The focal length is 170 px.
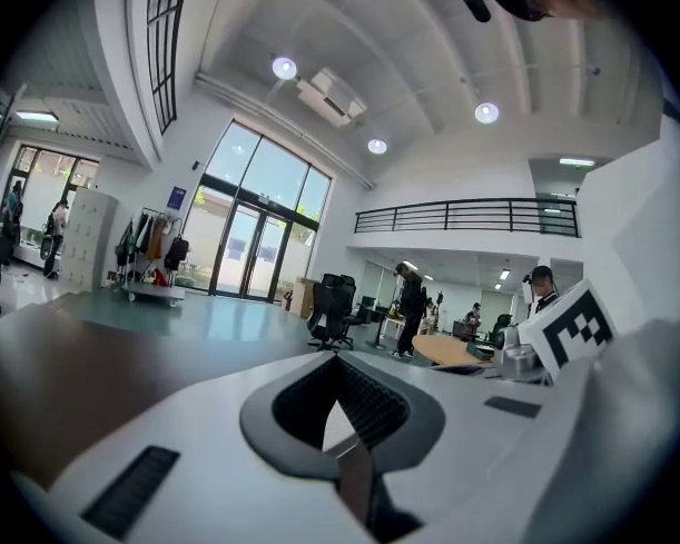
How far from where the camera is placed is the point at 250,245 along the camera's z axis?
3.99 meters

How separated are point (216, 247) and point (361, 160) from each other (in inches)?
217.85

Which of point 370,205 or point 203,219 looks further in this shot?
point 370,205

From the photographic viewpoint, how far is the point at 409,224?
14.428 ft

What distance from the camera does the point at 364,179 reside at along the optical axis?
215.69 inches

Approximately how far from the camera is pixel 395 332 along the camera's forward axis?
4674 mm

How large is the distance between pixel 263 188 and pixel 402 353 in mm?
5069

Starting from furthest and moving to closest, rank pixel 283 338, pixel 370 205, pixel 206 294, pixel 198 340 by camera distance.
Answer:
pixel 370 205, pixel 206 294, pixel 283 338, pixel 198 340

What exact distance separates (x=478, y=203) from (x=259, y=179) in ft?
18.09

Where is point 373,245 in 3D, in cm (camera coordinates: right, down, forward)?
(103.3, -82.6, 510.0)

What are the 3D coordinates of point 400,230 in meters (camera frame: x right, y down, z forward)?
(1.703, -1.164, 4.542)

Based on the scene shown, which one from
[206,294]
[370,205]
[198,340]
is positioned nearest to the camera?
[198,340]

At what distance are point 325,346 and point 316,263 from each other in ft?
10.36

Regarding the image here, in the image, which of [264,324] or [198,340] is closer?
[198,340]

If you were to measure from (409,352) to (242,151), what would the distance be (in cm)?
604.9

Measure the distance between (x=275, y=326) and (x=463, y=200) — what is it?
16.613 ft

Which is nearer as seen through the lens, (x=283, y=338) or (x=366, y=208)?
(x=283, y=338)

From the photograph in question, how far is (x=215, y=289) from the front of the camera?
3.51 m

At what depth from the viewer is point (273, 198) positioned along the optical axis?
13.736 ft

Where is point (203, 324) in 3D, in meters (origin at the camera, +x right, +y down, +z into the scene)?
(-1.984, 0.772, 1.980)

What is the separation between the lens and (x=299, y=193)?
4.67m

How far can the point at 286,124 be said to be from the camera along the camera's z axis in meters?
3.40

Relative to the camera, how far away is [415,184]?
14.776 ft
